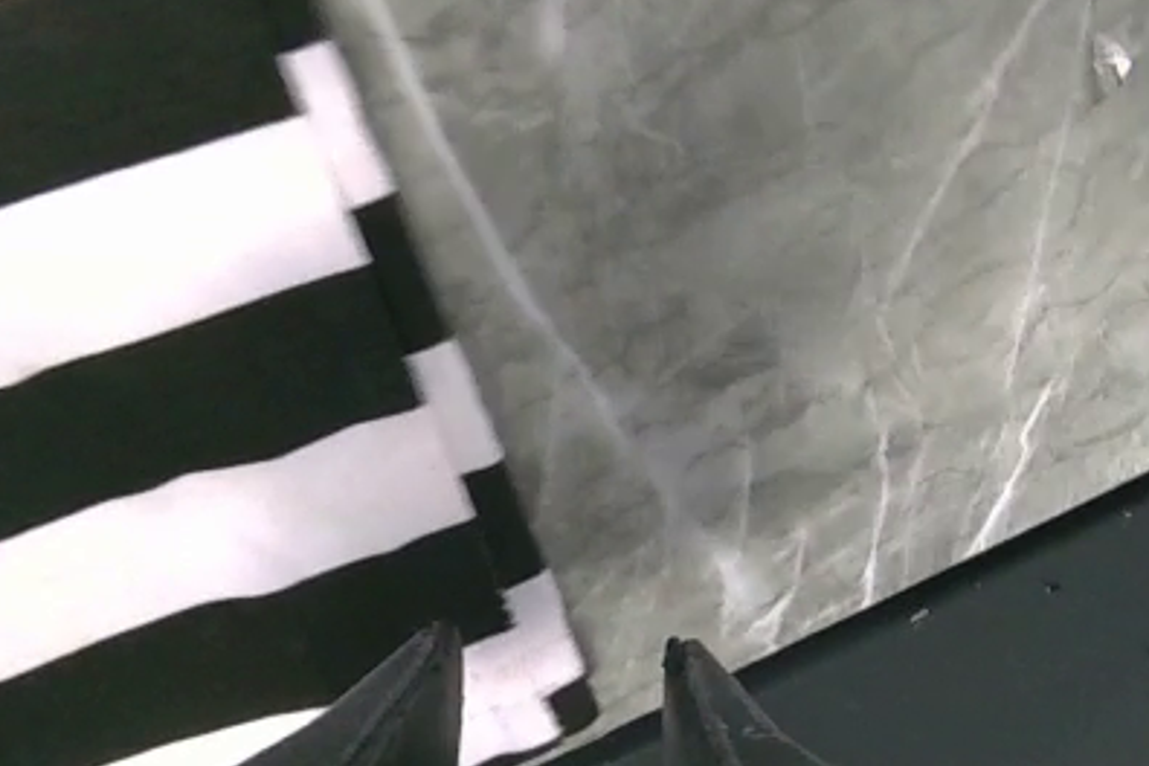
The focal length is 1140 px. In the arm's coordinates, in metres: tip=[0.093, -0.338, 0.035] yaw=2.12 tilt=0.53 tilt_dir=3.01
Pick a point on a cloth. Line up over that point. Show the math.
Cloth: at (91, 451)
Going straight down, the gripper lands at: (511, 572)
Error right in the image ≈ -0.054 m
Error up in the image ≈ 0.026 m
Image right, in the arm's axes = (cos(yaw), sin(yaw)) = (cos(2.12), sin(2.12)) = (-0.522, 0.853)
Image up, in the arm's axes = (-sin(yaw), cos(yaw)) = (-0.853, -0.522)
Move = error right × image right + error up × image up = -0.054 × (-0.522, 0.853) + 0.026 × (-0.853, -0.522) = (0.006, -0.060) m
Goal = tip + move = (0.093, -0.338) + (0.006, -0.060) = (0.099, -0.398) m
Length of the move = √(0.006² + (-0.060)²) = 0.060 m
Lined up before the move (within 0.02 m)? 0.060 ≥ 0.02, so no
